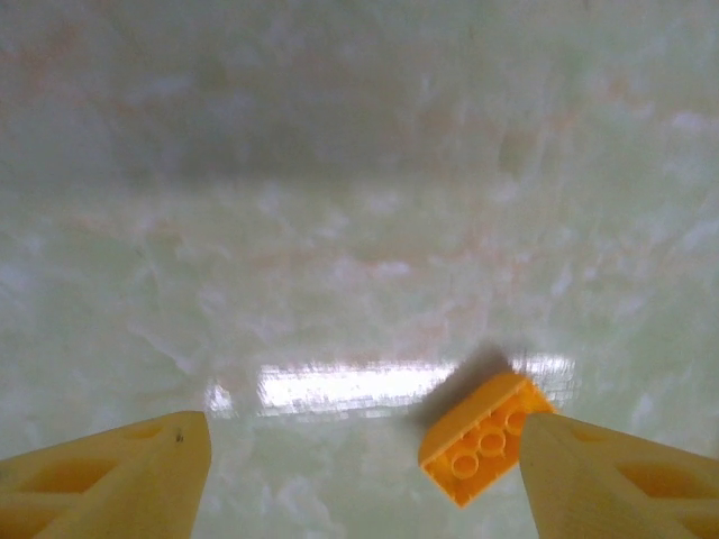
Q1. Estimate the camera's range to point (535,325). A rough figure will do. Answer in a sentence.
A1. The camera is separated from point (535,325) by 0.21 meters.

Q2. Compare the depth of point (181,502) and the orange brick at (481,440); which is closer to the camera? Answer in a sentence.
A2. Weighing point (181,502) against the orange brick at (481,440) for camera distance, the nearer is point (181,502).

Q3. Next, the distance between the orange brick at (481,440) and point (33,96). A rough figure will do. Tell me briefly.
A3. Straight-line distance, the orange brick at (481,440) to point (33,96): 0.24 meters.

